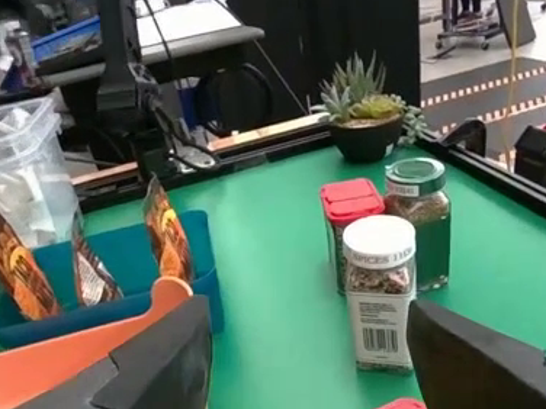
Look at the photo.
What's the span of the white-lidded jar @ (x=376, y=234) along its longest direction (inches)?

4.3in

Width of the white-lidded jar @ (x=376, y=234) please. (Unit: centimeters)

4.3cm

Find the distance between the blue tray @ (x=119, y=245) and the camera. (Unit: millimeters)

471mm

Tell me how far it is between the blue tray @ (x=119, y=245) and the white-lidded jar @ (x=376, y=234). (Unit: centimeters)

27.9cm

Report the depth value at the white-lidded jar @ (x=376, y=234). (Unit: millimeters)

297mm

